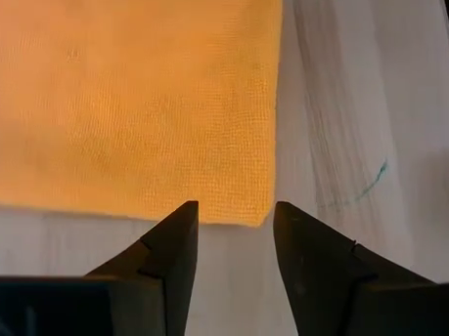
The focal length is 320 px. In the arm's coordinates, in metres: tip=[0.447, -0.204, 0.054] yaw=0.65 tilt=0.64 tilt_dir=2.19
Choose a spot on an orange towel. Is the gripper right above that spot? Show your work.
Orange towel: at (85, 91)
Where the gripper would land: (227, 231)
Offset right in the image: about -0.075 m
Offset up in the image: about 0.070 m
Image right, in the arm's axes = (cos(yaw), sin(yaw)) = (cos(0.65), sin(0.65)) = (0.796, 0.605)
Image up, in the arm's axes = (-sin(yaw), cos(yaw)) = (-0.605, 0.796)
Move = offset right * image right + offset up * image up = -0.075 * (0.796, 0.605) + 0.070 * (-0.605, 0.796) = (-0.102, 0.010) m
Target = tip + move = (0.447, -0.204) + (-0.102, 0.010) = (0.345, -0.194) m
Distance to move = sqrt((-0.102)^2 + 0.010^2) = 0.102 m
Lined up (within 0.02 m)? 0.102 >= 0.02, so no
